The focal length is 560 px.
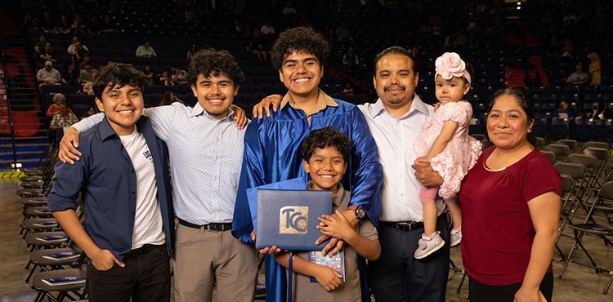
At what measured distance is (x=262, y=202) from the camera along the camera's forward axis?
7.26ft

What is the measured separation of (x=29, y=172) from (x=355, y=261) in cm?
722

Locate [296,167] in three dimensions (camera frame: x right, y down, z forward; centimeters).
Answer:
(-5, 8, 251)

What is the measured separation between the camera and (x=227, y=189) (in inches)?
103

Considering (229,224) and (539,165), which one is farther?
(229,224)

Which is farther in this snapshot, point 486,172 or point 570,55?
point 570,55

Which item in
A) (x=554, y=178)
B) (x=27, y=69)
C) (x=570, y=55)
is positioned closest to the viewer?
(x=554, y=178)

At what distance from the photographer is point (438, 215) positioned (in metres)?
2.67

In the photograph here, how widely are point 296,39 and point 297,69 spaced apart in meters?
0.13

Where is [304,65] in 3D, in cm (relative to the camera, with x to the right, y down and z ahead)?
(-1, -38, 248)

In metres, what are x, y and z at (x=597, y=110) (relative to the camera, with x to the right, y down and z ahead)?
(7.01, -0.97, 13.44)

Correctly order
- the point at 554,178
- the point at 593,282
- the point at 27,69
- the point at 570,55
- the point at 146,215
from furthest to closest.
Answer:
the point at 570,55 → the point at 27,69 → the point at 593,282 → the point at 146,215 → the point at 554,178

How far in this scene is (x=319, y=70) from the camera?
253cm

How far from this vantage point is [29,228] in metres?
4.89

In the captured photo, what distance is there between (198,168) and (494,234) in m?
1.33

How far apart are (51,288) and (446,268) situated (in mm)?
2219

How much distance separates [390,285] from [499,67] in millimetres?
14475

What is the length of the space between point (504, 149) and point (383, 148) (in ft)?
1.98

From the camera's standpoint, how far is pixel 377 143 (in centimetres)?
269

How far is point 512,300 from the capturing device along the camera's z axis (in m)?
2.20

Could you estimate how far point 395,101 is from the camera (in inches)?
104

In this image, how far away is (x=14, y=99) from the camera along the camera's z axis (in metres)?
11.8
